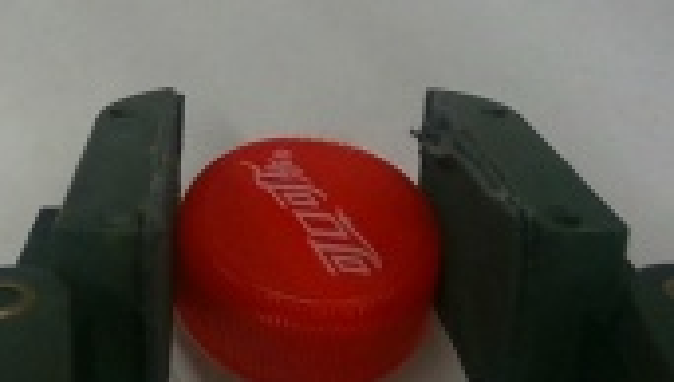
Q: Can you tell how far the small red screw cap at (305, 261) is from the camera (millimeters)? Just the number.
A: 78
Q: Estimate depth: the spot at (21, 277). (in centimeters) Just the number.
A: 6.6
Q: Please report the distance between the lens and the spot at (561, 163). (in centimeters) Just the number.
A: 7.8
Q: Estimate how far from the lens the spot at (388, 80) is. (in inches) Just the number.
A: 4.8
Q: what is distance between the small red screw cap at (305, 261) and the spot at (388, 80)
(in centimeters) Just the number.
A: 5.0
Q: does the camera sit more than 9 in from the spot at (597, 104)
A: No
